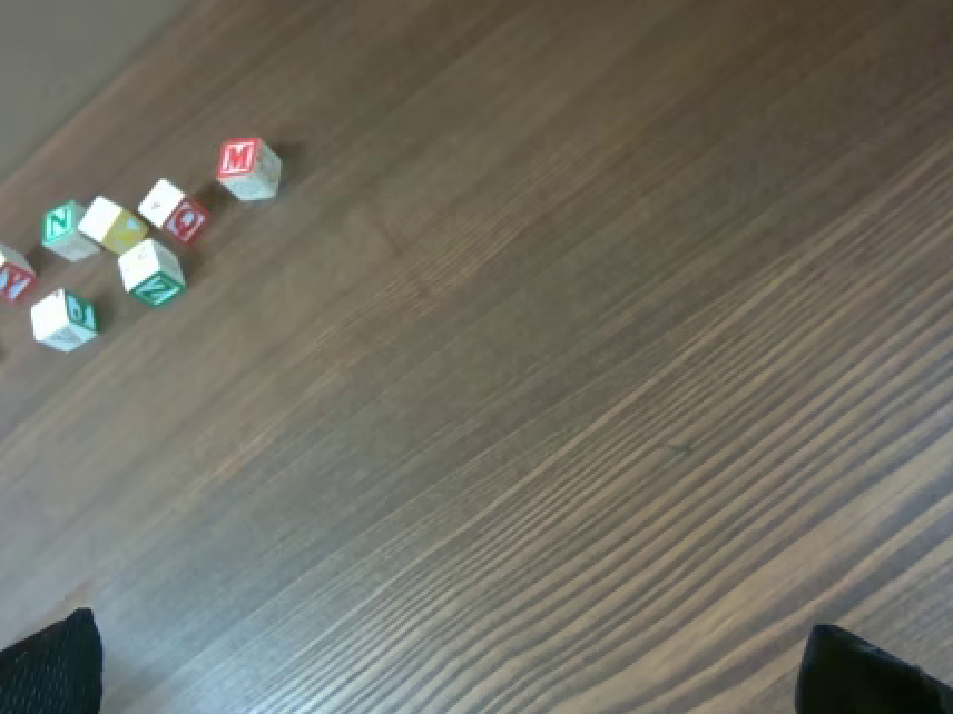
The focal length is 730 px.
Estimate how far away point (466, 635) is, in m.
0.379
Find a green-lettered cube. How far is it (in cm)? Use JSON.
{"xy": [63, 314], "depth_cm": 51.3}
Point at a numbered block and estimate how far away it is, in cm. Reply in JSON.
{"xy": [250, 165], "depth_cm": 49.5}
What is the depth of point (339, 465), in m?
0.434
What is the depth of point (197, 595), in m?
0.441
